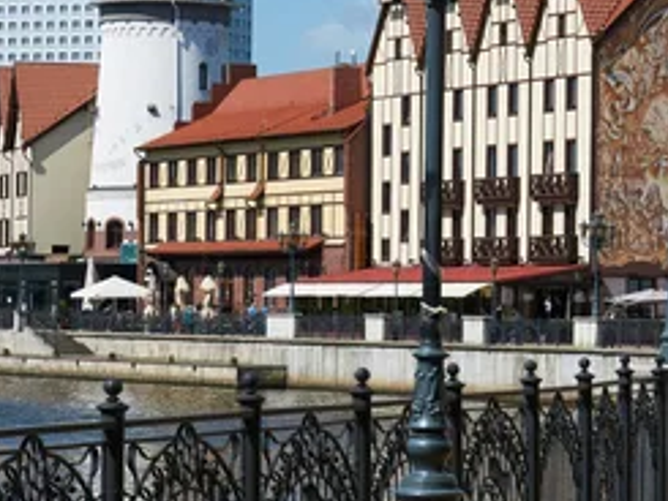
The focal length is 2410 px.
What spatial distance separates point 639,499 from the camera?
701 inches

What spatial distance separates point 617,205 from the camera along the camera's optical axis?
79454 mm

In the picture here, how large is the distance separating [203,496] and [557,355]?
56624 mm

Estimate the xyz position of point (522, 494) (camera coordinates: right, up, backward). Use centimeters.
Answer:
(120, -156, -1542)

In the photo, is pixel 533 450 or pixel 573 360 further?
pixel 573 360

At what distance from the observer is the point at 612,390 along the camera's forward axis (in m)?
17.7

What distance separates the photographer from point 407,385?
75.3m

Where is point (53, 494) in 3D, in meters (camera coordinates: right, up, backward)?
(-1.23, -1.07, -10.64)

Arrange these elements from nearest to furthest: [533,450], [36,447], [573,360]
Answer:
[36,447] → [533,450] → [573,360]

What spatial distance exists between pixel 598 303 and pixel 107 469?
6310 centimetres

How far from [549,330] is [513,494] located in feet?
181

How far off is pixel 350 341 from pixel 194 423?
66704mm

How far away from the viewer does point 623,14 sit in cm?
7955

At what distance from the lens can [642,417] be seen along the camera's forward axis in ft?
58.1

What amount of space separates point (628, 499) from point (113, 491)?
7063 millimetres

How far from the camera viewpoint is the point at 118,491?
36.1ft

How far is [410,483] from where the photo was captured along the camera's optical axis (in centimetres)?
1164

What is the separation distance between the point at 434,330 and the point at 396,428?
7.19 feet

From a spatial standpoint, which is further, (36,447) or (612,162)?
(612,162)

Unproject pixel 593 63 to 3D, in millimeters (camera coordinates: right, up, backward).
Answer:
(8552, 6167, -79475)

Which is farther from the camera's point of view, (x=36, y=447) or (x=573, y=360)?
(x=573, y=360)

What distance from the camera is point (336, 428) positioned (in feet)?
43.8

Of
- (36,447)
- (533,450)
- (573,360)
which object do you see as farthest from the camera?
(573,360)
